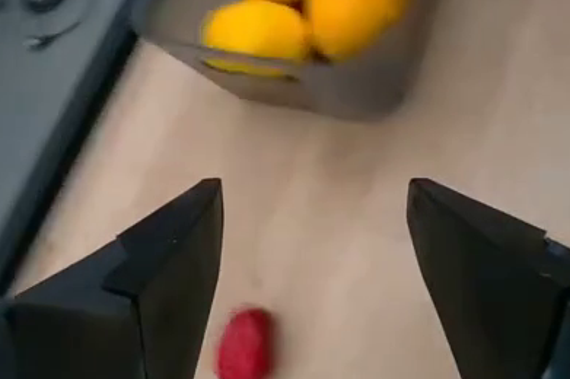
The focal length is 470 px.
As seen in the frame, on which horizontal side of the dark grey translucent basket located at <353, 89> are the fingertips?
left
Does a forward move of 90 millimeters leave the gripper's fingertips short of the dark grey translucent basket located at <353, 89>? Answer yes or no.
Yes
